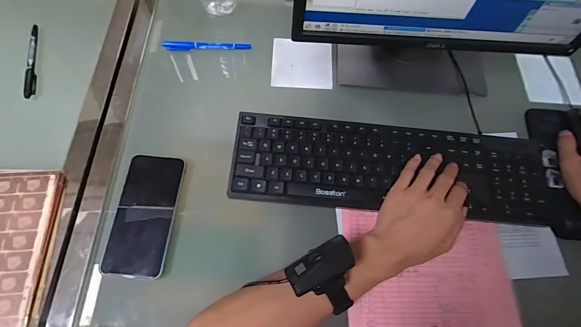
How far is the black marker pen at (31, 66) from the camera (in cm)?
49.4
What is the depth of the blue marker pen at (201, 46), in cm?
52.1
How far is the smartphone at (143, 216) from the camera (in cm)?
41.1
